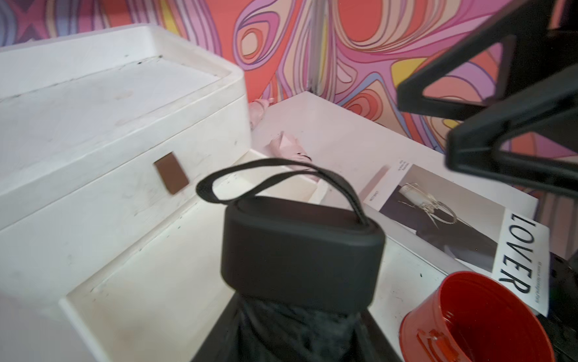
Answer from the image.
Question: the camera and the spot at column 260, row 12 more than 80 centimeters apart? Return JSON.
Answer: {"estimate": false}

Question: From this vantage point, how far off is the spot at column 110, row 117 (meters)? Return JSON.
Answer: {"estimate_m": 0.211}

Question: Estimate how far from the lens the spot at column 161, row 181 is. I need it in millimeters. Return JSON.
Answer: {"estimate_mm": 207}

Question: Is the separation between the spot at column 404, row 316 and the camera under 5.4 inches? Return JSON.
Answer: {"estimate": false}

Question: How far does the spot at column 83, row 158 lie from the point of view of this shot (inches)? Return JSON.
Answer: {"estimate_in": 6.1}

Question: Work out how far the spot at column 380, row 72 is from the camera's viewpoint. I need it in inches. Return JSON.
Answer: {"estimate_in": 26.0}

